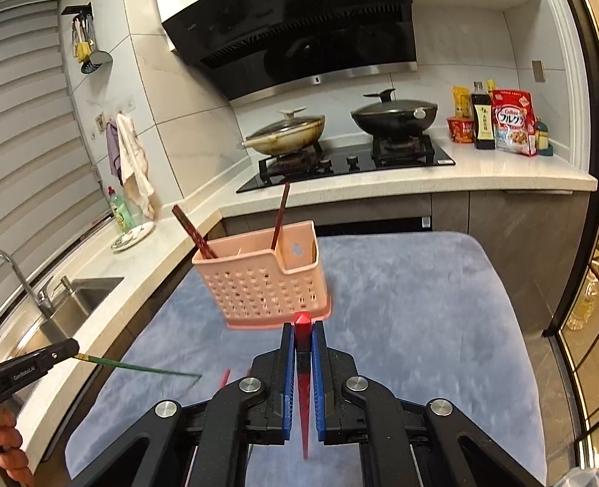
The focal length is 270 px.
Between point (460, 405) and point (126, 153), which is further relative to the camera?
point (126, 153)

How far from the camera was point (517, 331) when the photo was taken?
0.928 feet

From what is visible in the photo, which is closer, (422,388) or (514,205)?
(422,388)

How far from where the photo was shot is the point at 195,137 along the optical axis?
3.248 feet

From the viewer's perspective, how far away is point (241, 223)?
91.4 centimetres

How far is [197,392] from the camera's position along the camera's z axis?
0.342 m

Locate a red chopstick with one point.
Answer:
[302, 364]

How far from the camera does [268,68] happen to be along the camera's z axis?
101.1 cm

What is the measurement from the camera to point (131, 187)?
87.6 cm

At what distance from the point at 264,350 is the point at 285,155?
845 mm

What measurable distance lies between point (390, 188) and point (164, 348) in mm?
672

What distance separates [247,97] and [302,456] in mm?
1343

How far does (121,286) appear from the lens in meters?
0.585

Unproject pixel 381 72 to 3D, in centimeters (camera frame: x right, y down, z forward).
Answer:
(34.5, -74.3, 96.5)

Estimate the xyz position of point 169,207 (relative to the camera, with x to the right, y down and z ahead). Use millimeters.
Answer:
(-498, -143, 952)

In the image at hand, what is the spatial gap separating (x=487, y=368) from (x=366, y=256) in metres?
0.327

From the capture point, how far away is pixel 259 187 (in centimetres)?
93.3

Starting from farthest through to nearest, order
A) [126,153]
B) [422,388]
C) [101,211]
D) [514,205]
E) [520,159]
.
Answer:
[101,211] > [126,153] > [520,159] > [514,205] > [422,388]
